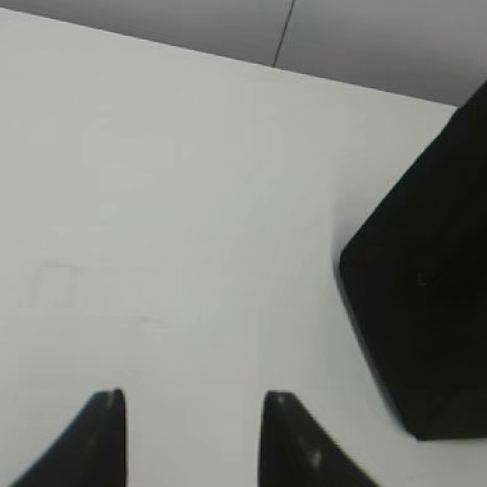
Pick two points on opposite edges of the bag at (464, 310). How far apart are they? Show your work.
True size: about 19.3 cm
Edge pixels: (464, 105), (464, 436)
Size in pixels = 436 - 105 = 331 px
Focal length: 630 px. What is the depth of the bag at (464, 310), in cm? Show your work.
Depth = focal length * true size / size in pixels = 630 * 19.3 / 331 = 36.7 cm
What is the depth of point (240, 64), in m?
0.631
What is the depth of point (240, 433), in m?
0.355
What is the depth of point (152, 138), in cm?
52.0
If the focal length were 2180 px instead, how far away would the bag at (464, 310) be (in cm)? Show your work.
Depth = focal length * true size / size in pixels = 2180 * 19.3 / 331 = 127.1 cm
